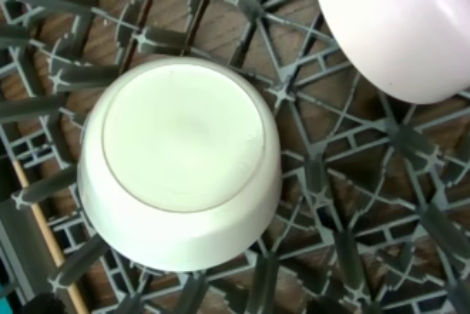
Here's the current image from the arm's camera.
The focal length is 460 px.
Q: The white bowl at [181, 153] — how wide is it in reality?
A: Roughly 99mm
